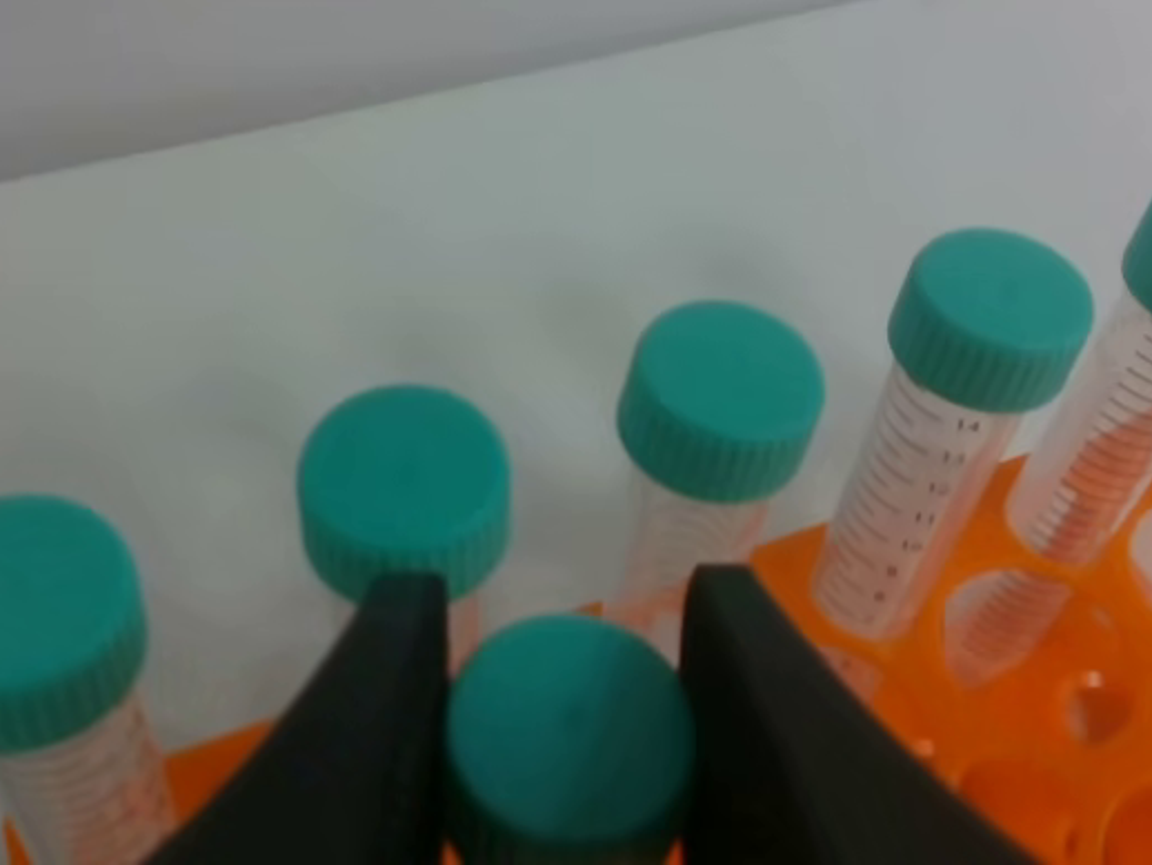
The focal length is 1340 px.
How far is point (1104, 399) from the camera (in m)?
0.18
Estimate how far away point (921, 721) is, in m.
0.20
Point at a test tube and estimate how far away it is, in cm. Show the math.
Location: (568, 732)
Endpoints: (445, 739), (692, 739)
Span in the image = 692 - 445 = 247 px
Actual span ≈ 1.9 cm
Distance from the camera = focal length × actual span / span in the image = 1340 × 1.9 / 247 = 10.3 cm
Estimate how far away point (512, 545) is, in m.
0.27
